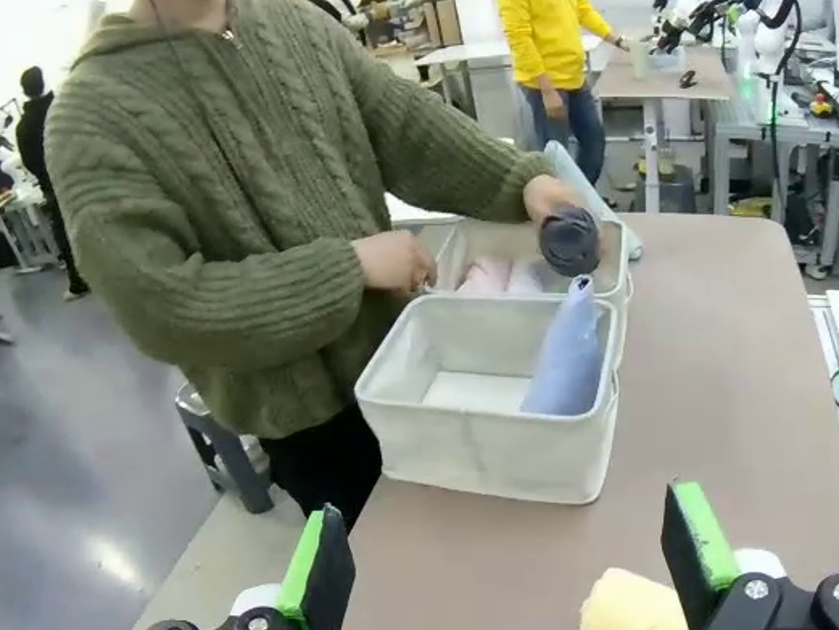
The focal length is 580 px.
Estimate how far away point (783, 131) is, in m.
1.97
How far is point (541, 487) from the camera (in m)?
0.65
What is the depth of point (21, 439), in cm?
242.9
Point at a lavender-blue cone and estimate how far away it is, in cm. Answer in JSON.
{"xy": [564, 353], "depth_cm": 66.3}
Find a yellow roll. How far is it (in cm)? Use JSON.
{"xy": [656, 624], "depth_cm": 44.5}
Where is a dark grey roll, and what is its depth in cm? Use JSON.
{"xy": [567, 242], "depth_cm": 83.2}
